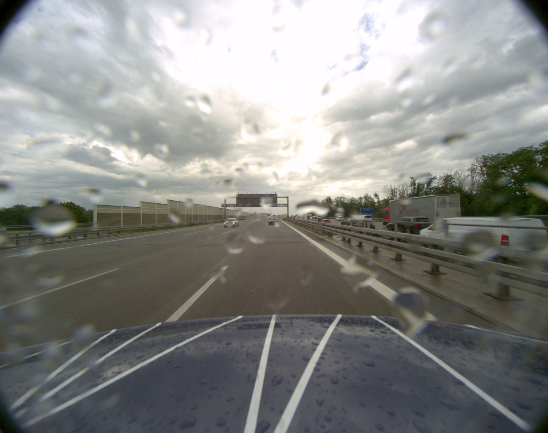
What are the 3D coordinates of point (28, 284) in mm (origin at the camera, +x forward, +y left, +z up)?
(5340, 6840, -1817)

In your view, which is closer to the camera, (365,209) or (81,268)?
(81,268)

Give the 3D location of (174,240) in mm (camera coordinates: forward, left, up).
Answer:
(14597, 7612, -1681)

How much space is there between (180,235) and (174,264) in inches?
532

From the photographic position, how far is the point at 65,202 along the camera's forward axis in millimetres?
51351

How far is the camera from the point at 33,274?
6.38 m

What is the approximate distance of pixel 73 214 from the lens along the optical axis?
49212mm

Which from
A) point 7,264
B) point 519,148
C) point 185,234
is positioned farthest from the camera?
point 519,148

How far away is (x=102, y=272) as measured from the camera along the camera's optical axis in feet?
20.5

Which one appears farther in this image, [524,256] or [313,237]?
[313,237]

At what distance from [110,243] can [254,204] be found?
216 feet

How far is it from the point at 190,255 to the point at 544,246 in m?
14.8

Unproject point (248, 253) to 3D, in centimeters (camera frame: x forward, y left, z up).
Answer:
(869, 118, -159)

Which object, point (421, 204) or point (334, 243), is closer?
point (334, 243)

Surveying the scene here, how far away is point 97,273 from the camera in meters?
6.19

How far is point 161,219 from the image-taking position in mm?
37290

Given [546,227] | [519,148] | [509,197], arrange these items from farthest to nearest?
[519,148], [509,197], [546,227]

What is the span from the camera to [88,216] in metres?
52.9

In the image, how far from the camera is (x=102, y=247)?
1236 centimetres

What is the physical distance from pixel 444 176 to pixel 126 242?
88.8 m

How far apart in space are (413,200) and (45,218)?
7739 cm

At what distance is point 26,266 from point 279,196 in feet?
242

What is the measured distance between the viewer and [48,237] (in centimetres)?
1489
